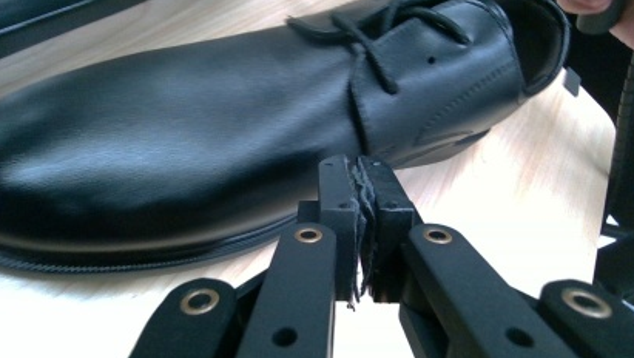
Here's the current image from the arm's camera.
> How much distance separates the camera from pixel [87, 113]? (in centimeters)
Roughly 11.8 centimeters
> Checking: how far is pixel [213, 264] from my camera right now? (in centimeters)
Roughly 14.3 centimeters
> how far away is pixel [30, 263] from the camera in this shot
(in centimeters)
Roughly 11.9 centimeters
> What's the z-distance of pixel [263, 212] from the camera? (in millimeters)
Roughly 131 millimeters
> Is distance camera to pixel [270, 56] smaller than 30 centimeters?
Yes
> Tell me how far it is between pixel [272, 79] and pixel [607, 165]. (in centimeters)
Roughly 39.2 centimeters
